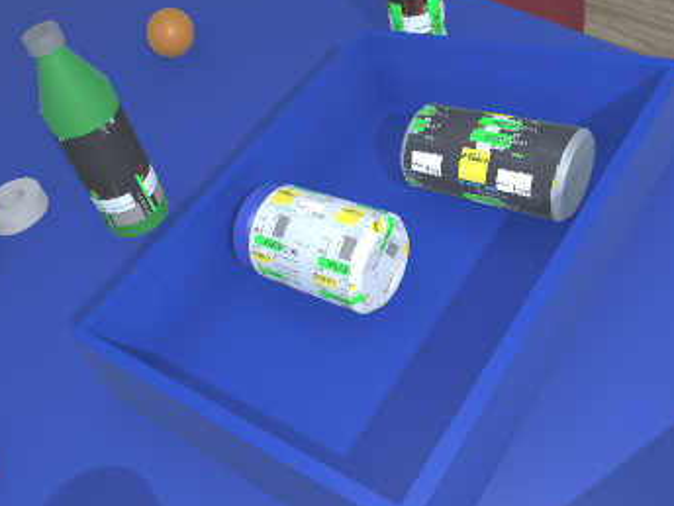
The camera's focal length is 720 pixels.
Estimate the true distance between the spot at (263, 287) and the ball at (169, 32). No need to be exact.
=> 16 inches
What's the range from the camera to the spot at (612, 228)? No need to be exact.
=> 19 inches
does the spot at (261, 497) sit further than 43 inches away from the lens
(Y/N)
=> N
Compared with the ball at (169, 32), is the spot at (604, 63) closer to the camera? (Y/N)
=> Y
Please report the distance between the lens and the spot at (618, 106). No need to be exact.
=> 22 inches
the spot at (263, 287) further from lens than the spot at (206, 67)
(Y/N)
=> N
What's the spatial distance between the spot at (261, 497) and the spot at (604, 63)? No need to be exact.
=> 15 inches
